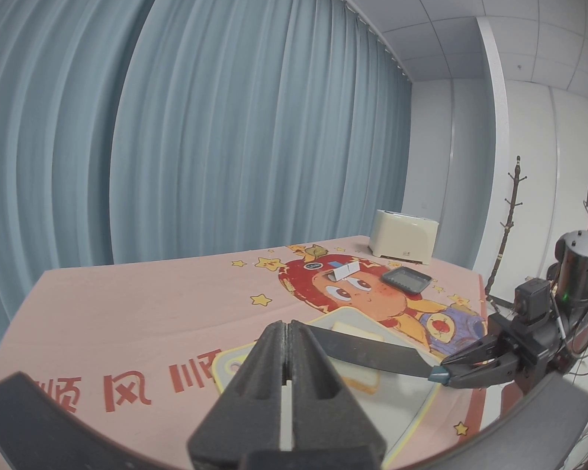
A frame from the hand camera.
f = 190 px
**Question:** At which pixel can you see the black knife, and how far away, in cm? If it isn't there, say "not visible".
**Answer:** <370, 354>, 13 centimetres

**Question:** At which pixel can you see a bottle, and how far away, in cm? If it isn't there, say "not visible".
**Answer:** not visible

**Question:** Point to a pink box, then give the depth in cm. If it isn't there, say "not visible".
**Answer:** not visible

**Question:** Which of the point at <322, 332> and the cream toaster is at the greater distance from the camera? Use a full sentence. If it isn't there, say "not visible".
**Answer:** Measured from the camera, the farther of the point at <322, 332> and the cream toaster is the cream toaster.

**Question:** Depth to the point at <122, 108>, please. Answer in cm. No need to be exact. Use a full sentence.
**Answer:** The distance between the lens and the point at <122, 108> is 49 centimetres.

